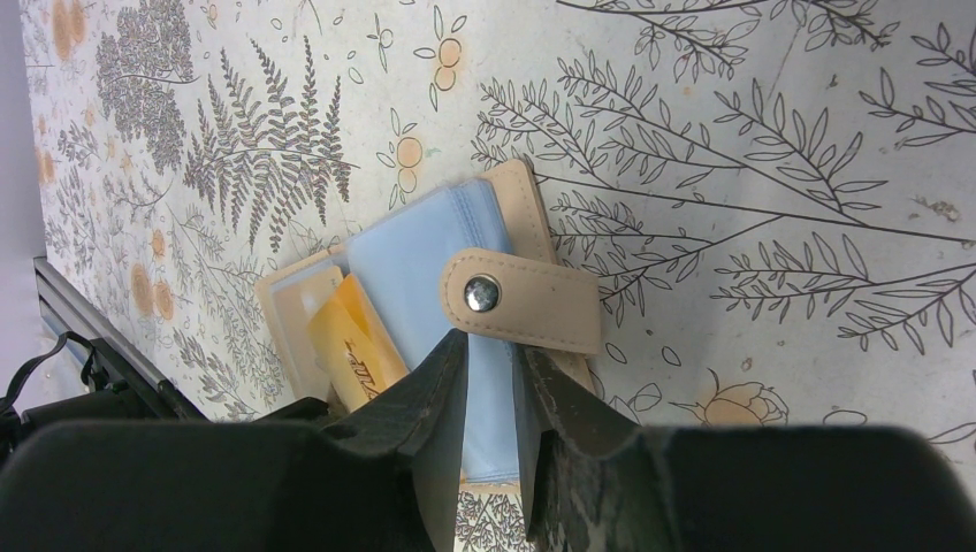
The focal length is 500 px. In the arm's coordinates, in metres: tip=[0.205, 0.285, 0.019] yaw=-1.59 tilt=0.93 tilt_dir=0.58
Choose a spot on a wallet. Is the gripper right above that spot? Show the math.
Wallet: at (469, 232)
Where the gripper would land: (506, 337)
Error right in the picture ~ -0.013 m
Error up in the picture ~ 0.033 m
Picture right, in the arm's axes = (cos(yaw), sin(yaw)) = (cos(-1.59), sin(-1.59)) = (-0.019, -1.000)
Picture up, in the arm's axes = (-sin(yaw), cos(yaw)) = (1.000, -0.019)
Move = error right * picture right + error up * picture up = -0.013 * (-0.019, -1.000) + 0.033 * (1.000, -0.019) = (0.033, 0.012) m
Target = tip + move = (0.205, 0.285) + (0.033, 0.012) = (0.238, 0.297) m
Length of the move = sqrt(0.033**2 + 0.012**2) = 0.035 m
Lined up (within 0.02 m)? 0.035 >= 0.02, so no
